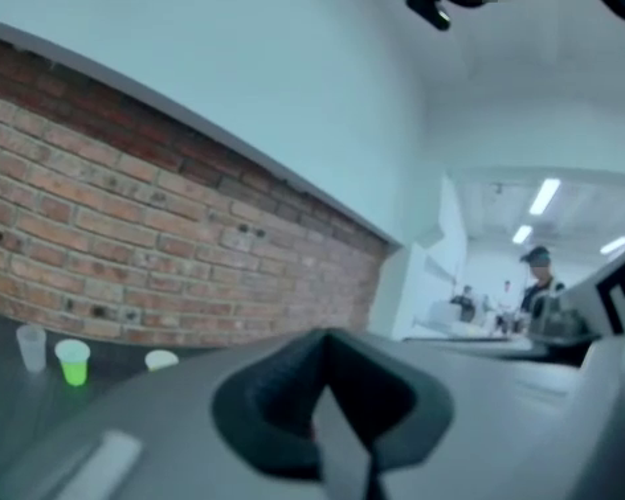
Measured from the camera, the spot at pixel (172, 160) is 472 millimetres away.
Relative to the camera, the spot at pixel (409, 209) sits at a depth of 1349 millimetres.
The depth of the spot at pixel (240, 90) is 434 millimetres.
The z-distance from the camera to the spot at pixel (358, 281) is 1224 millimetres.
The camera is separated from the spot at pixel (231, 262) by 655 millimetres.
